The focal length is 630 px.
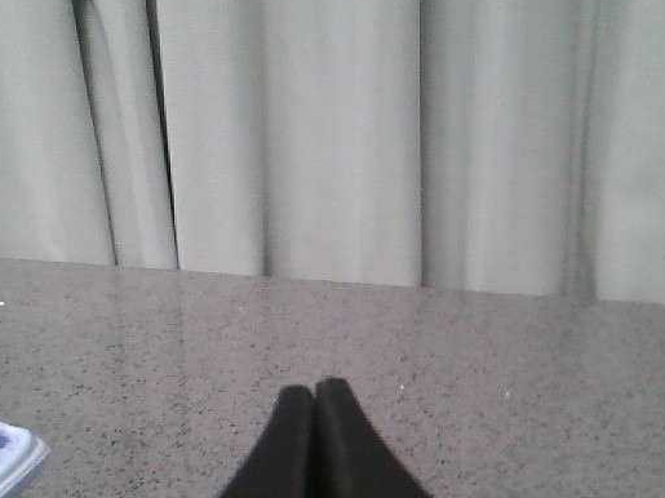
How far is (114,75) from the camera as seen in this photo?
649 millimetres

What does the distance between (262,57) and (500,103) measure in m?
0.238

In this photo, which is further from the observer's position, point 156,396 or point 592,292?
point 592,292

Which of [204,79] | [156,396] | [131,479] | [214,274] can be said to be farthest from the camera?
[214,274]

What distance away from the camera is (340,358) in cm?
50.1

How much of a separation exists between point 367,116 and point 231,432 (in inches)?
13.41

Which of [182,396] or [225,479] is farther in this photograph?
[182,396]

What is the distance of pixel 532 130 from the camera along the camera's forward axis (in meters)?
0.601

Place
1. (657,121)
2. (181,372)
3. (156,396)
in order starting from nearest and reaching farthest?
(156,396) → (181,372) → (657,121)

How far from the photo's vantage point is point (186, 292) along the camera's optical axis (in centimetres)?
63.0

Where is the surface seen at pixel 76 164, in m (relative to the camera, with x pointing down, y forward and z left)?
(-0.091, 0.678, 0.275)

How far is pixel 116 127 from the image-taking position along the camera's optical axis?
671 millimetres

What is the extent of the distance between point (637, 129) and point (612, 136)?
0.067 feet

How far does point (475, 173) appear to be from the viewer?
2.035ft

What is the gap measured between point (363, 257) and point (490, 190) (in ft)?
0.470

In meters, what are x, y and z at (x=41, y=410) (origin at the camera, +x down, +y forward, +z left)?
(0.109, 0.421, 0.195)

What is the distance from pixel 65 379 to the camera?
462 mm

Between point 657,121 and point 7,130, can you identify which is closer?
point 657,121

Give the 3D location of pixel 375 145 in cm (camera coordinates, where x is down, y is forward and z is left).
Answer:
(-10.2, 62.1, -4.2)

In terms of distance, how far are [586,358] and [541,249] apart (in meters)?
0.152

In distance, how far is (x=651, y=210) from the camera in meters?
0.600

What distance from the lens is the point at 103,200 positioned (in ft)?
2.284

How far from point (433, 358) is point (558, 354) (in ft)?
0.333
